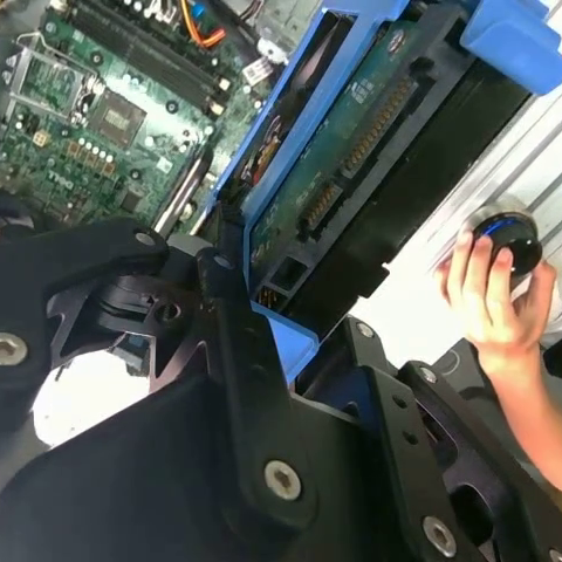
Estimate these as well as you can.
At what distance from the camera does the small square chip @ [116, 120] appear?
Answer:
approx. 0.42 m
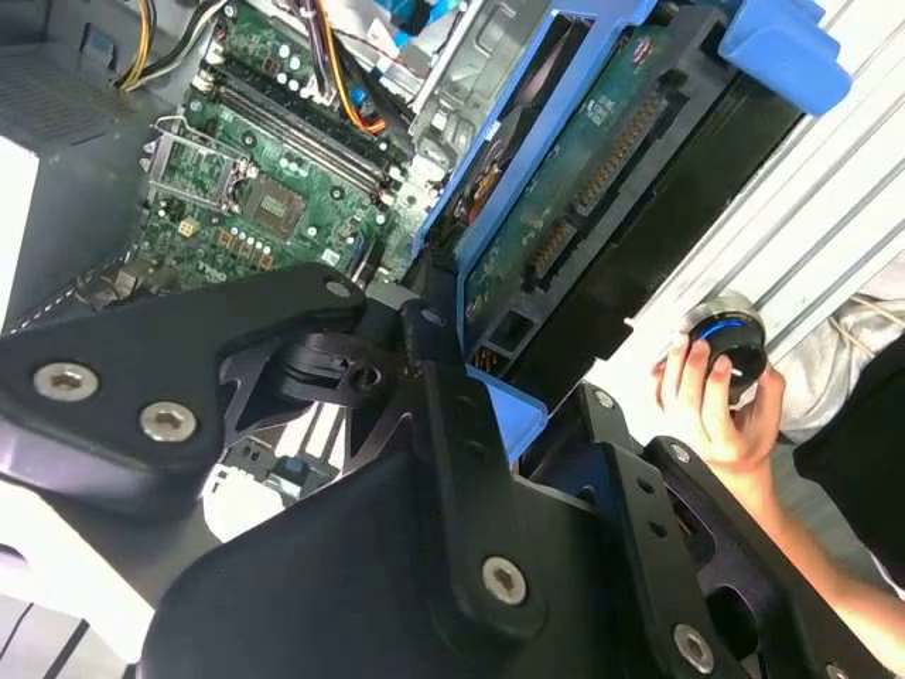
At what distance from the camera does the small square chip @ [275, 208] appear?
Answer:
approx. 0.44 m
